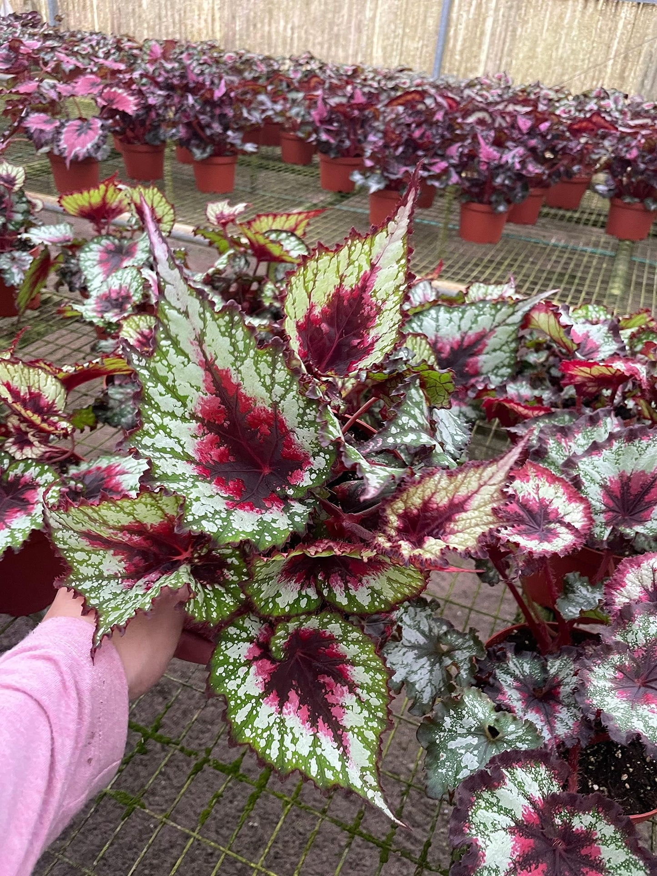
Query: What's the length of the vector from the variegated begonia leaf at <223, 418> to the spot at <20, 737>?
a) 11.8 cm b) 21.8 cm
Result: b) 21.8 cm
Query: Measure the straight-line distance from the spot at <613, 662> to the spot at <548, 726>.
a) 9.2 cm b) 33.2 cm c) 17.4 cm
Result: a) 9.2 cm
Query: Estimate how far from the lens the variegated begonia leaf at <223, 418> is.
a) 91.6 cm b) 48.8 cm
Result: b) 48.8 cm
